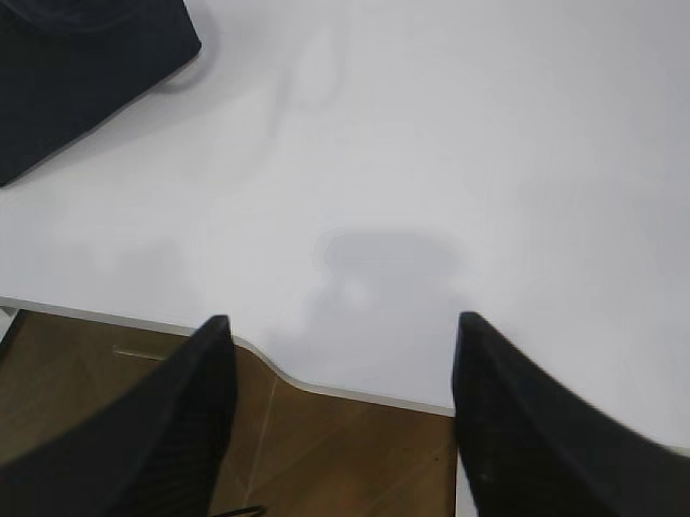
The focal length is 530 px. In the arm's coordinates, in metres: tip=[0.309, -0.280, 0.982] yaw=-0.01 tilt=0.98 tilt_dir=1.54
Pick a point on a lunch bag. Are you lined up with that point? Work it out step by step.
Lunch bag: at (86, 65)
Spot straight below the gripper: (322, 485)
Gap right in the picture ≈ -0.184 m
Gap up in the picture ≈ 0.292 m
Picture right, in the arm's axes = (cos(yaw), sin(yaw)) = (cos(-0.01), sin(-0.01)) = (1.000, -0.010)
Picture up, in the arm's axes = (-sin(yaw), cos(yaw)) = (0.010, 1.000)
Move = gap right · picture right + gap up · picture up = -0.184 · (1.000, -0.010) + 0.292 · (0.010, 1.000) = (-0.181, 0.294) m
Target = tip + move = (0.309, -0.280) + (-0.181, 0.294) = (0.128, 0.014) m
Length of the move = √((-0.181)² + 0.294²) = 0.345 m
Lined up (within 0.02 m)? 0.345 ≥ 0.02, so no
